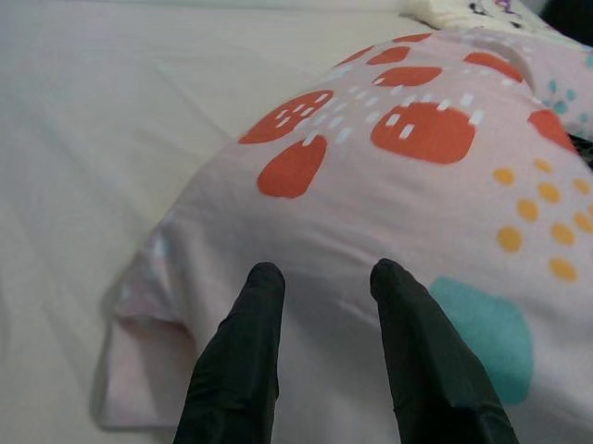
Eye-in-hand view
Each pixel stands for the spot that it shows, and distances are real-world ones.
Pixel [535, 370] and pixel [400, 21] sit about 39.0 inches from each other.
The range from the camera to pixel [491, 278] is 6.4 inches.
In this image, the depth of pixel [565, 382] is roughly 5.7 inches.
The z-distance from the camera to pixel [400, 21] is 37.3 inches.
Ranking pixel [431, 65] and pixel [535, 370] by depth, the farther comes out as pixel [431, 65].
